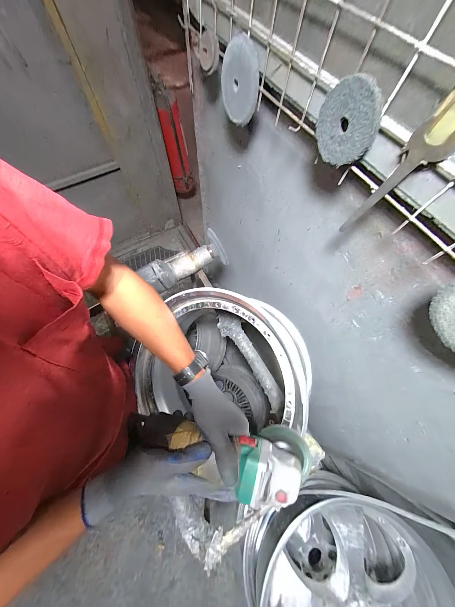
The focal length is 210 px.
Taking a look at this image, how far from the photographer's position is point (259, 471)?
28.8 cm

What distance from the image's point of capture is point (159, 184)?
1.36 metres

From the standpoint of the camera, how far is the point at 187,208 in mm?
1667

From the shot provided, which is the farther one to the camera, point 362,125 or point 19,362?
point 362,125

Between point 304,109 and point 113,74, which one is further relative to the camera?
point 113,74

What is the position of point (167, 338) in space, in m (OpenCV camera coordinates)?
(-0.099, 0.058, 0.344)

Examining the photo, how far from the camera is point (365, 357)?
1.760 ft

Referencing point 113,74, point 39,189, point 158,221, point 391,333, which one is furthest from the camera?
point 158,221

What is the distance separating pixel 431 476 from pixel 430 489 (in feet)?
0.17

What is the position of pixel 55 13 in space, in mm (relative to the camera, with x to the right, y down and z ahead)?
(-546, -920, 663)

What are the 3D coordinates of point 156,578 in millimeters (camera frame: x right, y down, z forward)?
(-308, 1187, 901)

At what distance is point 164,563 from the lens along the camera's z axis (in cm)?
92.3

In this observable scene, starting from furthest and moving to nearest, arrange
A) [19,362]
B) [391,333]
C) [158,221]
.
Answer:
[158,221] > [391,333] > [19,362]

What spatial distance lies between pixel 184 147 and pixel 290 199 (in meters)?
1.07

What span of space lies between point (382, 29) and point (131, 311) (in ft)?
1.45

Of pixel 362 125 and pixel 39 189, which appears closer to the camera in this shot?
pixel 39 189

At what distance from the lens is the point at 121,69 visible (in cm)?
89.2

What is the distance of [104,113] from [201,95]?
24.72 inches

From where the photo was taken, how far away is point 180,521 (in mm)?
461

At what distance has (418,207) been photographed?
0.26m

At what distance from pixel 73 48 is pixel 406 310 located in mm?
1320

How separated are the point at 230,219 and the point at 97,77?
791 millimetres

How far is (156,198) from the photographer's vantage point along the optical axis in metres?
1.41
